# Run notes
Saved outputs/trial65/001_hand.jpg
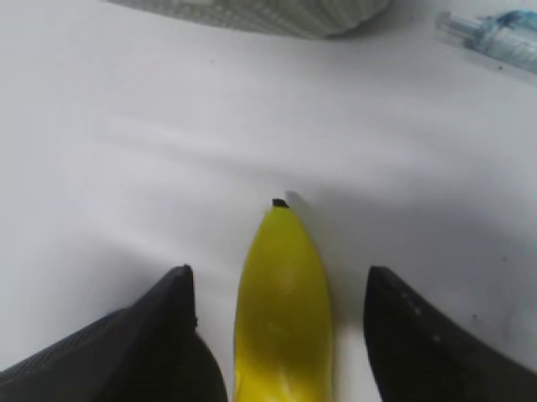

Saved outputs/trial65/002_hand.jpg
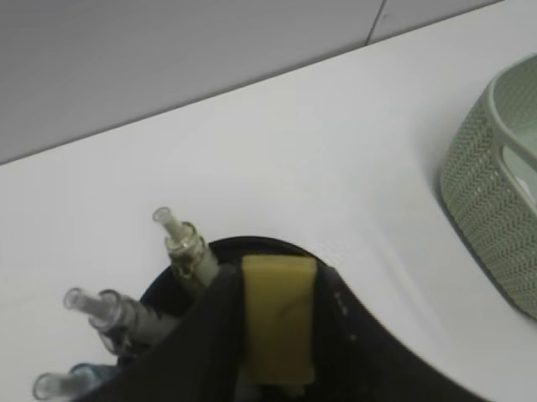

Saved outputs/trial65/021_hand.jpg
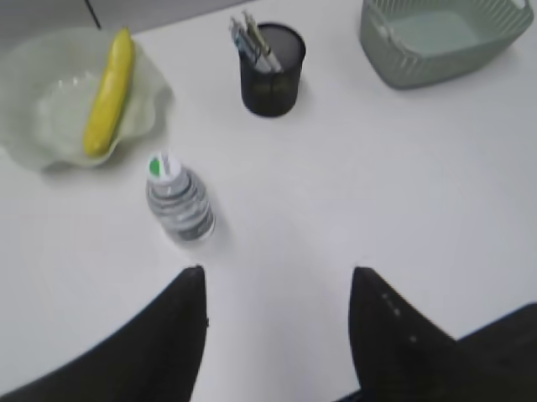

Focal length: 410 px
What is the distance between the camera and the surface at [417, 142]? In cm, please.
55.6 centimetres.
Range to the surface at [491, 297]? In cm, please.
48.0 centimetres.
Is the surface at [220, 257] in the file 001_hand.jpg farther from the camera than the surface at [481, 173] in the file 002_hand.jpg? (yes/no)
No.
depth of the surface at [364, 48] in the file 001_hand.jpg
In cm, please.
14.6 centimetres.
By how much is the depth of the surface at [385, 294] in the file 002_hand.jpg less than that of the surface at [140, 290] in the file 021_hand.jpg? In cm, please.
22.1 centimetres.
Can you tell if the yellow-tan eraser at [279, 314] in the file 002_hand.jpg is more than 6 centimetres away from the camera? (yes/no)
Yes.
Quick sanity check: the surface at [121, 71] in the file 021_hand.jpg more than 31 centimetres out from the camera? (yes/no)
Yes.
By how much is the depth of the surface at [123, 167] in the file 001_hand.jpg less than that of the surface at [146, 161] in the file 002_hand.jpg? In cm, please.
8.8 centimetres.
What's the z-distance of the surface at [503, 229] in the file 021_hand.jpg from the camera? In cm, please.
51.3 centimetres.
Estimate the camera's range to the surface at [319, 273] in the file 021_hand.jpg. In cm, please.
48.3 centimetres.
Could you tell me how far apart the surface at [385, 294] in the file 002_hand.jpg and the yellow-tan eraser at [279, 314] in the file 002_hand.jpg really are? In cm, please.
15.9 centimetres.
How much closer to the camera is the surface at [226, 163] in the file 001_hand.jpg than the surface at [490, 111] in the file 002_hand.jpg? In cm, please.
3.8 centimetres.
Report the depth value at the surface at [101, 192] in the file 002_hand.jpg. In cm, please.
25.8 centimetres.
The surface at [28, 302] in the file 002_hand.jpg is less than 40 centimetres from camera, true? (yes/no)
Yes.
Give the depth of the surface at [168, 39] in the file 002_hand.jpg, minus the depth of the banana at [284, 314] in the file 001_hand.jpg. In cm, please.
11.0 centimetres.
